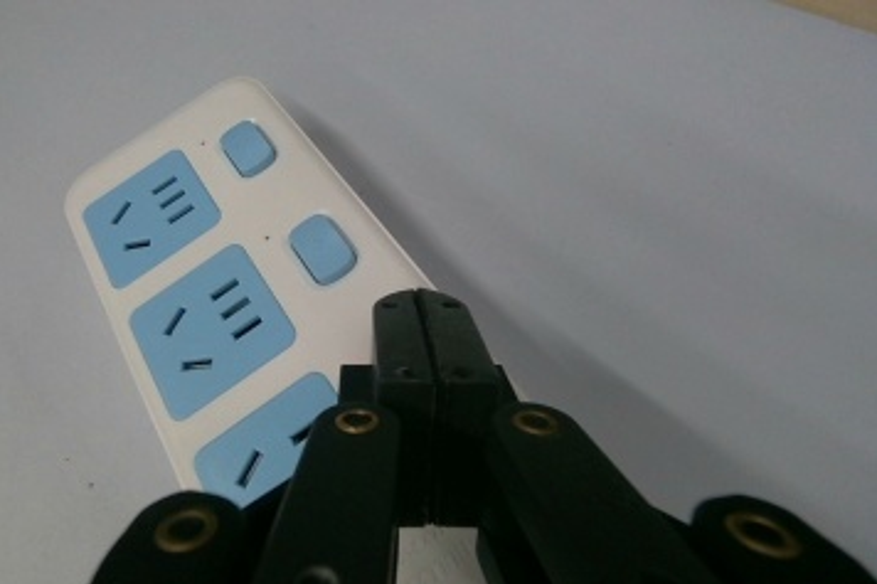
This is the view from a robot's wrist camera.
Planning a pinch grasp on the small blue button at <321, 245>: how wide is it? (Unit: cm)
approximately 1.2 cm
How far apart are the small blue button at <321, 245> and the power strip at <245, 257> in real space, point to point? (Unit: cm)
approximately 2.0 cm
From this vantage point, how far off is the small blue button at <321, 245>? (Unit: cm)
approximately 12.8 cm
